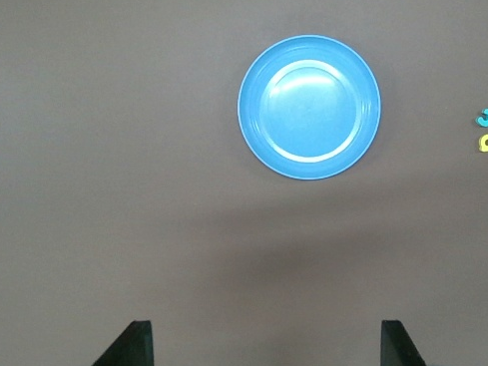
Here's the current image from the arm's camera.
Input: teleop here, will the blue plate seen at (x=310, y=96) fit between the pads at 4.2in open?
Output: No
